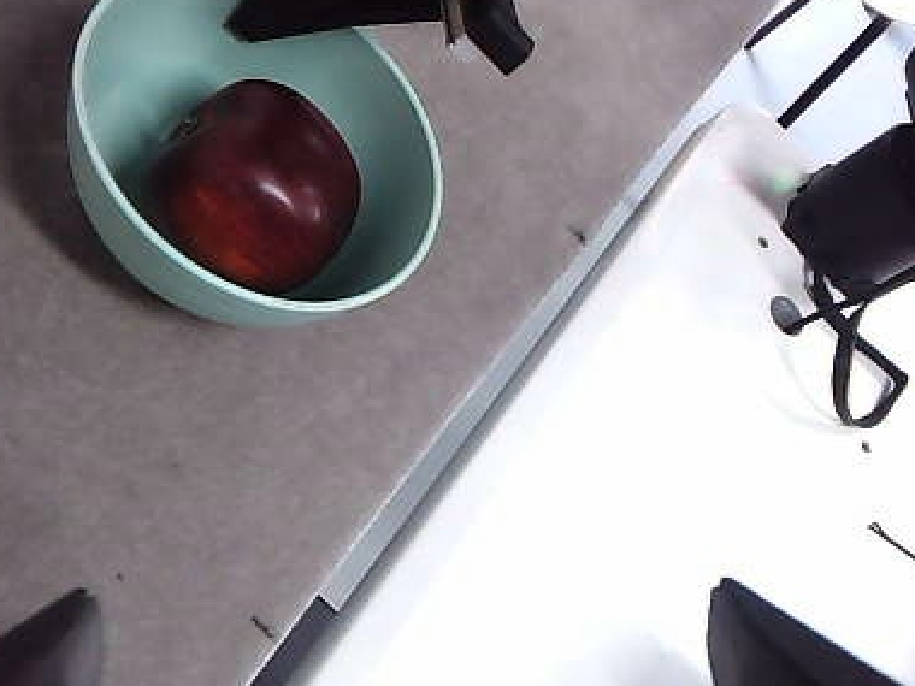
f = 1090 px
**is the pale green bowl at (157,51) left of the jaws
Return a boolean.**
True

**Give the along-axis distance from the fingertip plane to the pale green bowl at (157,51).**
Approximately 261 millimeters

